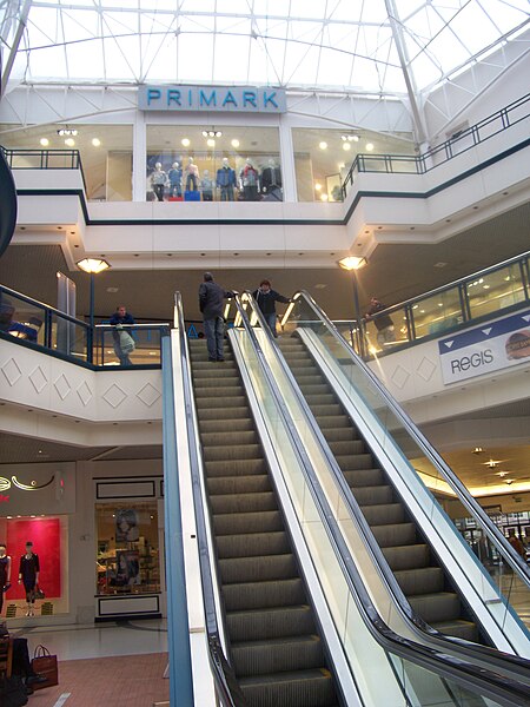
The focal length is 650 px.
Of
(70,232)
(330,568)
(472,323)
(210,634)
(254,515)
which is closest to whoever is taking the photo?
(210,634)

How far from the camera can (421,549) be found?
6160 millimetres

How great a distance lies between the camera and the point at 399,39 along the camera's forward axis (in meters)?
20.2

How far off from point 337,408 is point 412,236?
8605 mm

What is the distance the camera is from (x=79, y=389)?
1229 cm

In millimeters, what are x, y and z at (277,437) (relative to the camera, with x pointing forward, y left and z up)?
(7613, -145, -986)

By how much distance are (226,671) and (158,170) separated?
16932 millimetres

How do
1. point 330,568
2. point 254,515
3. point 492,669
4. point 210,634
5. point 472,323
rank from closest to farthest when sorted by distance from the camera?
point 492,669
point 210,634
point 330,568
point 254,515
point 472,323

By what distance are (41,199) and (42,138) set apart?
6354 millimetres

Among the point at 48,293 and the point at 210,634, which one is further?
the point at 48,293

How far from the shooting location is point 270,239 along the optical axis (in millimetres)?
17250

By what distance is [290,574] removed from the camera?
587 cm

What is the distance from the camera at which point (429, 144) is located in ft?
68.3

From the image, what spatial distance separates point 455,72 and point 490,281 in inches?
486

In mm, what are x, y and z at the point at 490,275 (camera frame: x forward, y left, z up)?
(11203, -3886, 1349)

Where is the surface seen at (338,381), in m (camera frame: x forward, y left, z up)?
(9.71, -1.10, -0.41)

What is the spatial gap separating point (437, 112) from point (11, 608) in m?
19.4

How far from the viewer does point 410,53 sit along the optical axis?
867 inches

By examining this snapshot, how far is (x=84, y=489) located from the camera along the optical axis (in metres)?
17.5

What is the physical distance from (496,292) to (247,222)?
318 inches

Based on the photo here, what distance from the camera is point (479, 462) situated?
19.1m

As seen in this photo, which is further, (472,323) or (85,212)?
(85,212)

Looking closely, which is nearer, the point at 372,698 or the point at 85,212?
the point at 372,698
